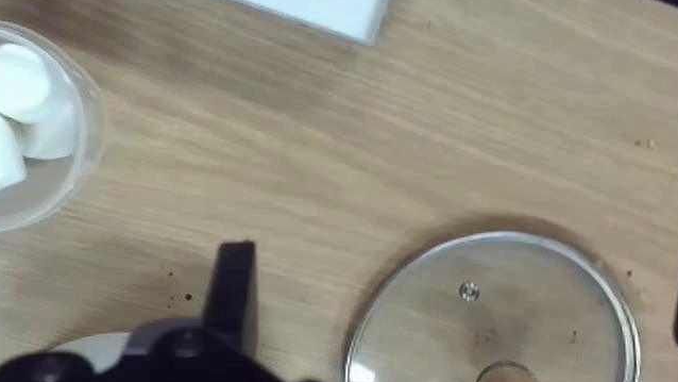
Give the 3D distance separating the spot at pixel (377, 351) and the spot at pixel (427, 161). -> 11.1 centimetres
Can you tell how far the spot at pixel (655, 127) is from the camera? -> 43.3 centimetres
Please report the distance between the lens and the spot at pixel (251, 156). -> 41.2 centimetres
What's the camera depth reading for the spot at pixel (302, 34)? -> 40.2 centimetres
does the camera sit more than 26 centimetres from the spot at pixel (377, 351)
(yes/no) -> yes
Next, the distance between the spot at pixel (219, 192) and the spot at pixel (655, 127). -> 24.2 centimetres
Give me the direct distance from the spot at pixel (302, 34) to the spot at pixel (251, 156). -> 6.9 centimetres
